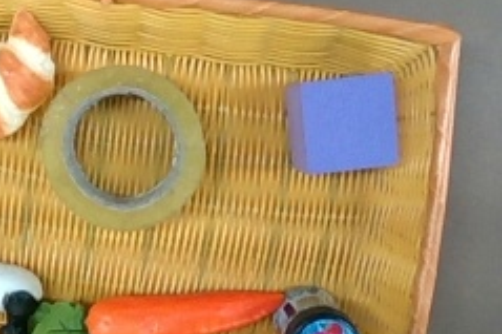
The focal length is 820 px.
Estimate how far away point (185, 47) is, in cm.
57.8
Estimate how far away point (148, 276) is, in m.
0.609
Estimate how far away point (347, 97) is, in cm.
52.8
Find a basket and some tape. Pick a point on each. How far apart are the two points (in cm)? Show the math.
Basket: pixel (267, 225), depth ≈ 60.3 cm
Tape: pixel (99, 206), depth ≈ 56.4 cm
Gap in the image plane ≈ 12.3 cm
Depth gap = 60.3 - 56.4 = 3.9 cm
Total distance = √(gap in the image plane² + depth gap²) = √(12.3² + 3.9²) = 12.9 cm
